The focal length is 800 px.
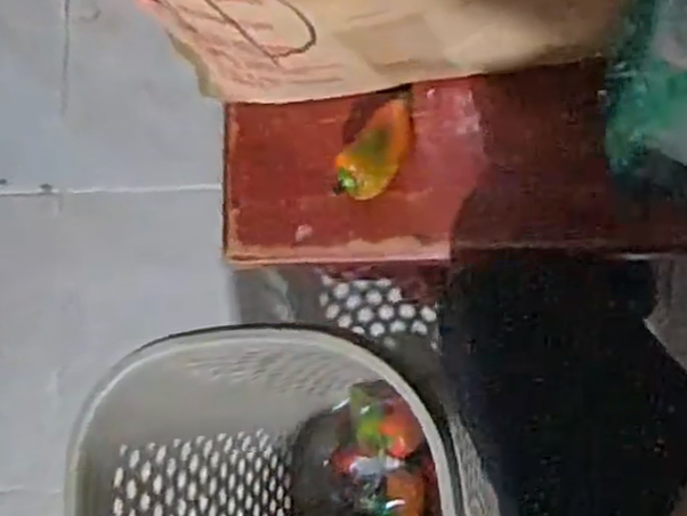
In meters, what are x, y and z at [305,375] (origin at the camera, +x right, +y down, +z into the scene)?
(-0.039, 0.133, 0.909)

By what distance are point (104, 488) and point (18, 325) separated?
2.240 ft

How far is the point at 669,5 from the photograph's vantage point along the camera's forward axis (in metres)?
0.513

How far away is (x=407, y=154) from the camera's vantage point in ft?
1.877

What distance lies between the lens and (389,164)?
1.847ft

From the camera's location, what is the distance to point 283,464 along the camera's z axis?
93.5cm

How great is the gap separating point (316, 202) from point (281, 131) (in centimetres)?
5.4

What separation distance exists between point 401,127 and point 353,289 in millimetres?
458

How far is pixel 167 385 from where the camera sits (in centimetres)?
71.7

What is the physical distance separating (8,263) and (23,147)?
164mm

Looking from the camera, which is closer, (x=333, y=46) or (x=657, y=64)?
(x=333, y=46)

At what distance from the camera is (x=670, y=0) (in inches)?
20.17

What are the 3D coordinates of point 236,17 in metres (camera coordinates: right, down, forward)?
(-0.049, -0.118, 0.445)

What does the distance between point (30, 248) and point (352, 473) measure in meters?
0.640

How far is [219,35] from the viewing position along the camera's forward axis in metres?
0.485

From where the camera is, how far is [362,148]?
557 millimetres

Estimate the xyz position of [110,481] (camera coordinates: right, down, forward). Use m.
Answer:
(-0.182, 0.181, 0.667)

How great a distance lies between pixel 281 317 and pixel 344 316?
0.274 ft

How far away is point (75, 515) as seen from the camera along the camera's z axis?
24.96 inches
